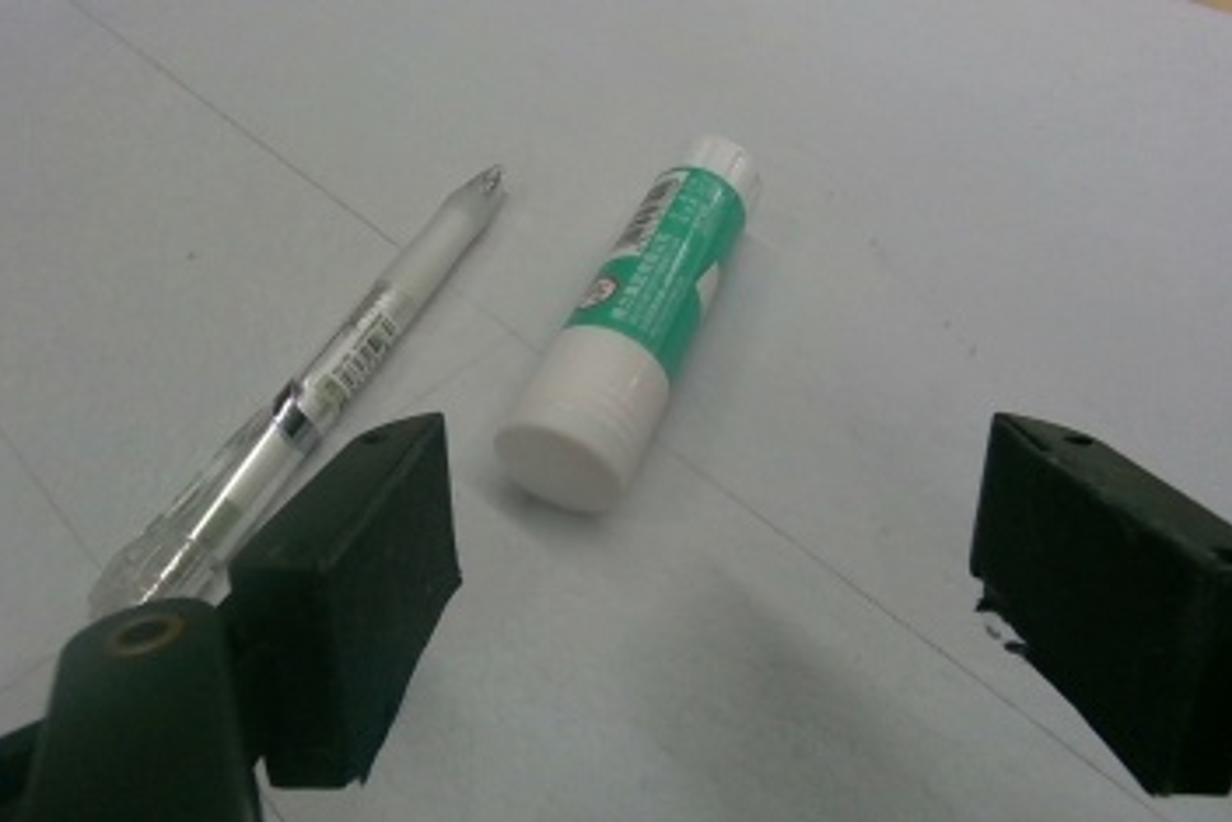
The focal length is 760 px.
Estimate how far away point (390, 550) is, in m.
0.076
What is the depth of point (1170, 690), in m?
0.069
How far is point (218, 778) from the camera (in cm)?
4.8
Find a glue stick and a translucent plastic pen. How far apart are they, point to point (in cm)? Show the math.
Glue stick: at (572, 438), depth ≈ 13.2 cm
Translucent plastic pen: at (166, 568), depth ≈ 13.8 cm
Gap in the image plane ≈ 7.8 cm
Depth gap = 13.8 − 13.2 = 0.6 cm
Total distance = √(gap in the image plane² + depth gap²) = √(7.8² + 0.6²) = 7.8 cm
